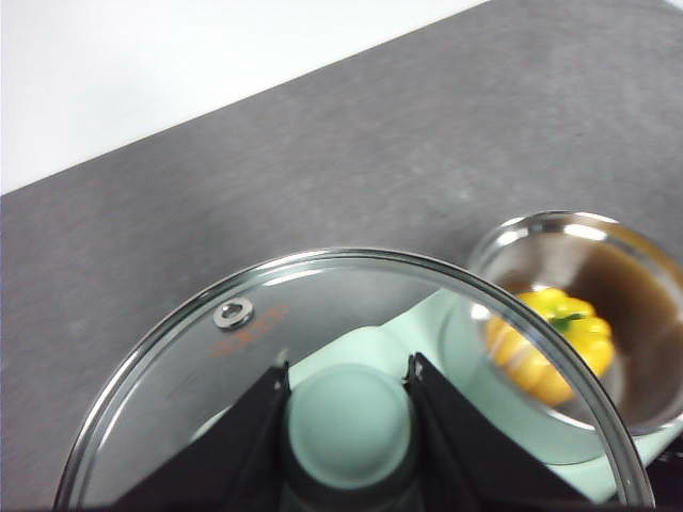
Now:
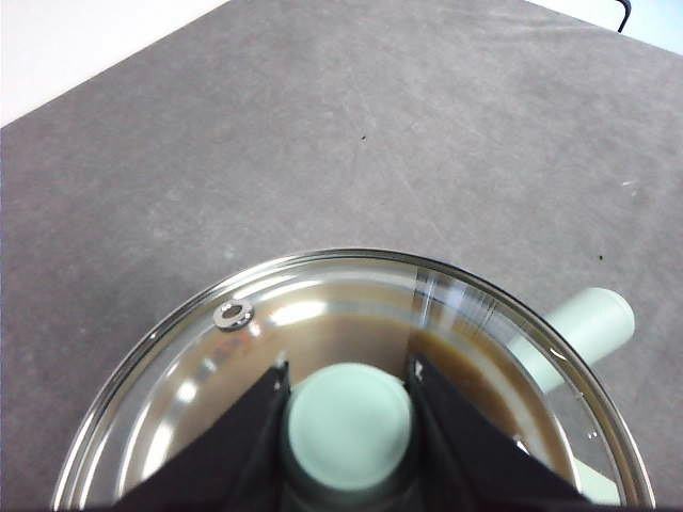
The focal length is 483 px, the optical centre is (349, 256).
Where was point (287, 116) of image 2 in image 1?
[520, 105]
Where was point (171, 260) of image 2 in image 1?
[424, 189]
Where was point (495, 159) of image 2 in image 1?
out of view
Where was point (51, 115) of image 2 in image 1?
[349, 68]
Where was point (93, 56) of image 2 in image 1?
[384, 30]
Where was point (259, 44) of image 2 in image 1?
[506, 42]
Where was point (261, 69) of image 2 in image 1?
[505, 64]
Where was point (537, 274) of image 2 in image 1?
out of view
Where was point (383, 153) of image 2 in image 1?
[593, 150]
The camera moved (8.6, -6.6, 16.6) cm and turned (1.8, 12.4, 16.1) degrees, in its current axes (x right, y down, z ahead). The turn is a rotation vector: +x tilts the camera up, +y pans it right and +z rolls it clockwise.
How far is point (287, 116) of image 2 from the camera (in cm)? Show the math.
Match in image 1: (520, 105)
Lens distortion: small
Without the rotation = (520, 105) rotated by (-1.8, -12.4, -16.1) degrees = (366, 102)
Disparity in x = 366 - 287 = 79 px
Pixels from centre = 366 - 349 = 17 px
Depth = (focal length * move right - pixels from centre * move ahead) / disparity = (483 * 8.6 - 17 * 16.6) / 79 = (4153.8 - 282.2) / 79 = 3871.6 / 79 = 49.0 cm
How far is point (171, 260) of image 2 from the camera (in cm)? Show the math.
Match in image 1: (424, 189)
Lens distortion: small
Without the rotation = (424, 189) rotated by (-1.8, -12.4, -16.1) degrees = (301, 201)
Disparity in x = 301 - 171 = 130 px
Pixels from centre = 301 - 349 = -48 px
Depth = (focal length * move right - pixels from centre * move ahead) / disparity = (483 * 8.6 - (-48) * 16.6) / 130 = (4153.8 - (-796.8)) / 130 = 4950.6 / 130 = 38.1 cm
